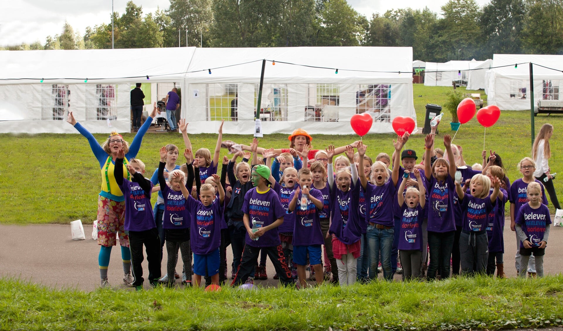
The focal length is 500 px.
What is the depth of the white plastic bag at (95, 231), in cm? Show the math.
Edge pixels: (95, 220), (94, 239)
Physical size ≈ 32.6 cm
Apparent size = √((95 − 94)² + (239 − 220)²) = 19 px
Depth = focal length × physical size / apparent size = 500 × 32.6 / 19 = 857.9 cm
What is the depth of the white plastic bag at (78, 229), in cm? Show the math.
Edge pixels: (76, 220), (79, 239)
Physical size ≈ 32.9 cm
Apparent size = √((79 − 76)² + (239 − 220)²) = 19 px
Depth = focal length × physical size / apparent size = 500 × 32.9 / 19 = 865.8 cm
